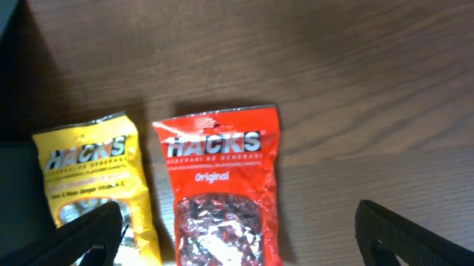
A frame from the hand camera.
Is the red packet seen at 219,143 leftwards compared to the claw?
yes
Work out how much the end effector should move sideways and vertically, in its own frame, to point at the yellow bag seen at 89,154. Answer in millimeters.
Move 143 millimeters left and 46 millimeters down.
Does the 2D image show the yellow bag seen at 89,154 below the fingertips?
No.
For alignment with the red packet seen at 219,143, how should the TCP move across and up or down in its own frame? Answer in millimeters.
Go 15 millimeters left and 29 millimeters down.
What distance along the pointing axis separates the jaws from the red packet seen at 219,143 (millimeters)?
122 millimeters ahead.
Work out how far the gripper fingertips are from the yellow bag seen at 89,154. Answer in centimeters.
20.0 centimeters in a straight line.
